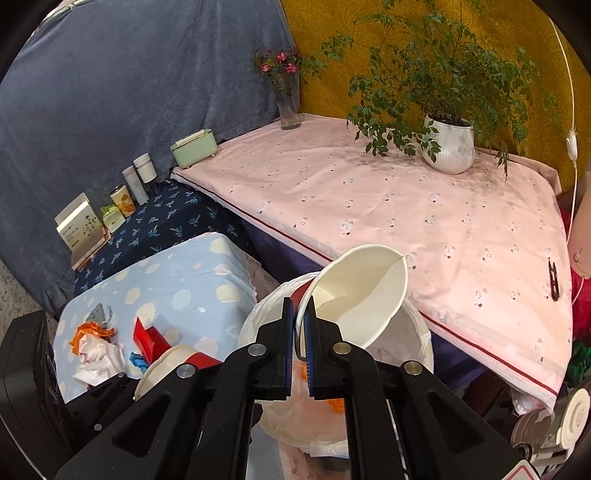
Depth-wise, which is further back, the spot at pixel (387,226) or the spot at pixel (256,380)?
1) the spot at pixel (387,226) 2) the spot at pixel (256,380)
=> 1
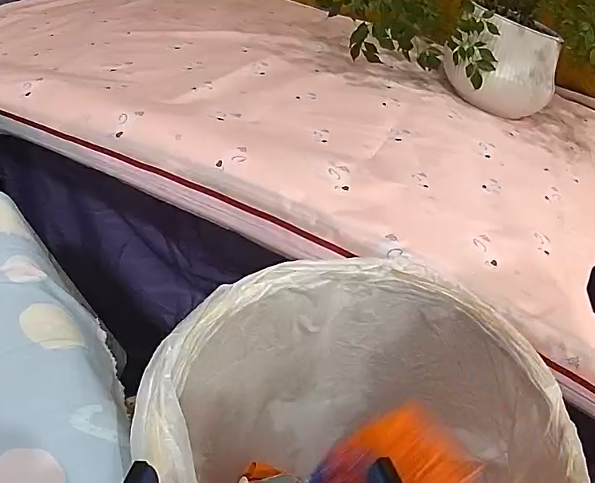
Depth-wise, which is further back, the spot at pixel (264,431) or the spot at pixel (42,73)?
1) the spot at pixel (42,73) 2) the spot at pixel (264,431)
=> 1
